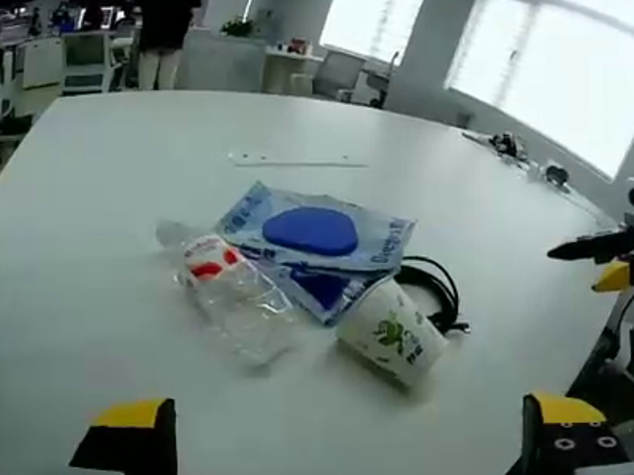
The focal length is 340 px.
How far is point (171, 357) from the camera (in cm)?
23.6
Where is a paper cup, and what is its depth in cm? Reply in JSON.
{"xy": [382, 328], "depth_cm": 26.7}
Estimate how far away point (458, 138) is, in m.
1.41
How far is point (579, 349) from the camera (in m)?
0.40
